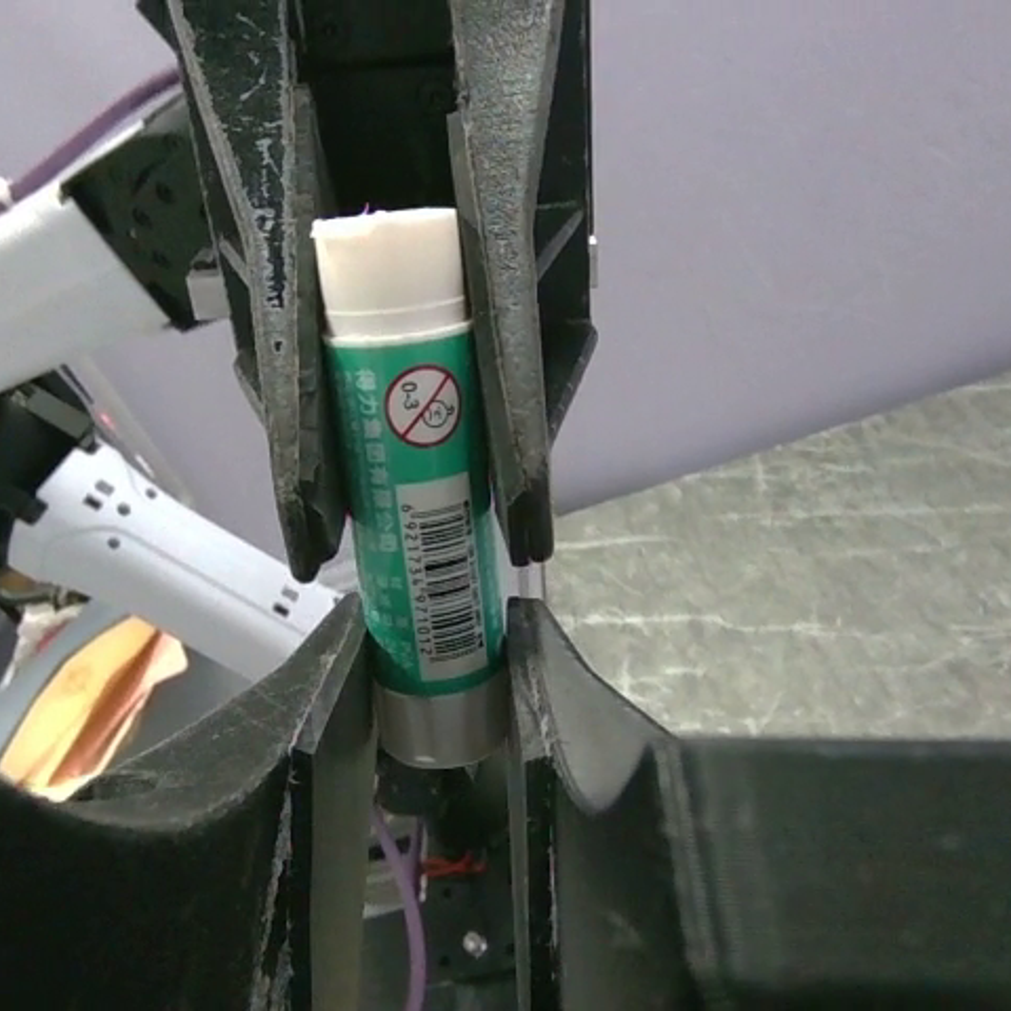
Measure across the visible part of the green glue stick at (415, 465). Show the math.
Real size ~ 7.5 cm
Edges: (382, 214), (456, 765)
Size in the image = sqrt((456 - 382)**2 + (765 - 214)**2) = 556 px
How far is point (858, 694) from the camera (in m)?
0.53
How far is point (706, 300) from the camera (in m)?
0.67
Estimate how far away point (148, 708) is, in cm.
74.3
